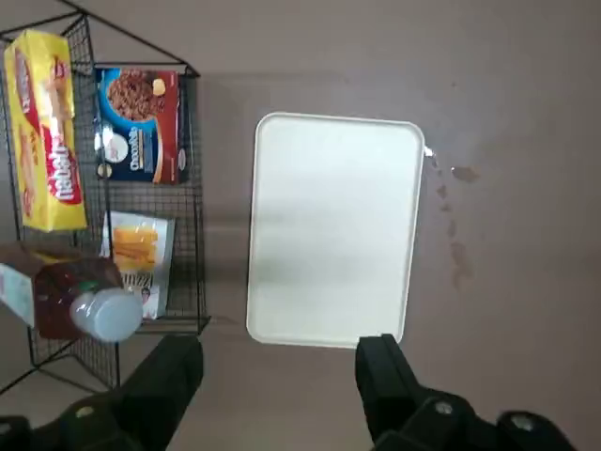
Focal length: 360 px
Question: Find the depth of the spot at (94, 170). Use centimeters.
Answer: 57.8

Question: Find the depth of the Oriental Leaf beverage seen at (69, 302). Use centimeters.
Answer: 30.0

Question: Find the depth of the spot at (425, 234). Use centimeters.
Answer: 60.8

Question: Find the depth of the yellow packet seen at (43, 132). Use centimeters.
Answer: 36.4

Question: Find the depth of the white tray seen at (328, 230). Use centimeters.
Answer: 60.5

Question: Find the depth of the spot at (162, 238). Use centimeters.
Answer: 55.5

